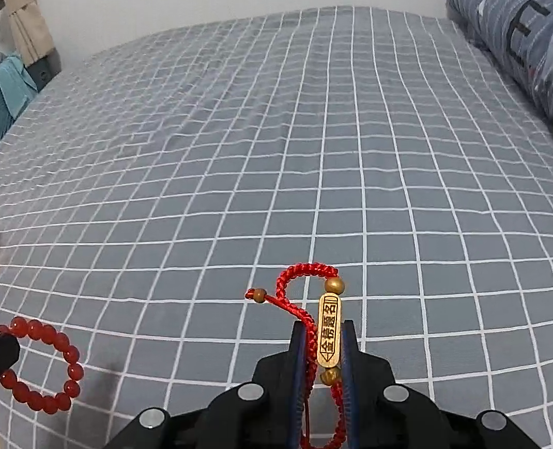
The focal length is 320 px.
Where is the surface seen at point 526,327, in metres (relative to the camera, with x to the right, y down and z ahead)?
(0.207, 0.084, 0.195)

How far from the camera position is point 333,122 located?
1.520 ft

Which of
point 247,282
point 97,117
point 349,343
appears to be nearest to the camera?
point 349,343

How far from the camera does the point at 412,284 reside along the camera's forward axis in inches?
9.86

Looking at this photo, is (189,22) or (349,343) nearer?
(349,343)

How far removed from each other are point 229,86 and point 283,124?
0.20 m

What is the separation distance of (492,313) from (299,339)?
0.21 meters

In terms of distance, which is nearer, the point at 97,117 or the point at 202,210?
the point at 202,210

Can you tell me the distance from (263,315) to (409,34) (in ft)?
2.51

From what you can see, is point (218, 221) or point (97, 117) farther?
point (97, 117)

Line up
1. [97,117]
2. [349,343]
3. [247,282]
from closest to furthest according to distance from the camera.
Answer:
[349,343] < [247,282] < [97,117]

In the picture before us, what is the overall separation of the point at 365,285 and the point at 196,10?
99.8 cm

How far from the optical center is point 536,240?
255 mm

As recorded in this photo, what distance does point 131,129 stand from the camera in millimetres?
551

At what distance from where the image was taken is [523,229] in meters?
0.27

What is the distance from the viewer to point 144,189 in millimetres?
407

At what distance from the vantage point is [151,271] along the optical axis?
0.31m

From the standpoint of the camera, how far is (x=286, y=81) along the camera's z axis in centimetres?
57.9

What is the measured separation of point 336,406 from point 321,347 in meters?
0.12

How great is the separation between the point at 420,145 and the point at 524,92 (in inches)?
15.16

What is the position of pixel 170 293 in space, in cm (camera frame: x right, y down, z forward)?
(-10.1, 6.2, 28.2)

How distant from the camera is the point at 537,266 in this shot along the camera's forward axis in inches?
9.19

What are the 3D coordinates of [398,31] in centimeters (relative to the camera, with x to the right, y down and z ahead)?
(28.7, -50.5, 66.3)
